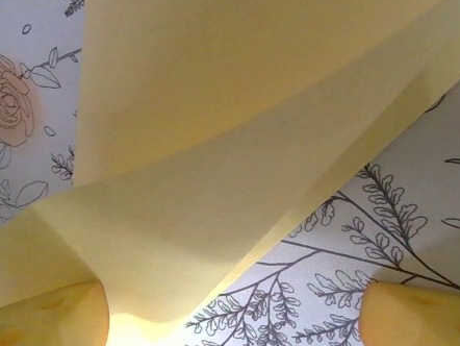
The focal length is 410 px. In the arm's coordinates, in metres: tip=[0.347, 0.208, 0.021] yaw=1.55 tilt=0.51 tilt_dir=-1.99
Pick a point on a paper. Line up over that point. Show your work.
Paper: at (229, 108)
Where the gripper would land: (259, 277)
Gap right in the image ≈ -0.005 m
Gap up in the image ≈ 0.044 m
Image right, in the arm's axes = (cos(yaw), sin(yaw)) = (cos(1.55), sin(1.55)) = (0.021, 1.000)
Image up, in the arm's axes = (-sin(yaw), cos(yaw)) = (-1.000, 0.021)
Move = gap right × image right + gap up × image up = -0.005 × (0.021, 1.000) + 0.044 × (-1.000, 0.021) = (-0.044, -0.004) m
Goal = tip + move = (0.347, 0.208) + (-0.044, -0.004) = (0.303, 0.204) m
Length of the move = √((-0.044)² + (-0.004)²) = 0.044 m
Lined up already (within 0.02 m)? 0.044 ≥ 0.02, so no
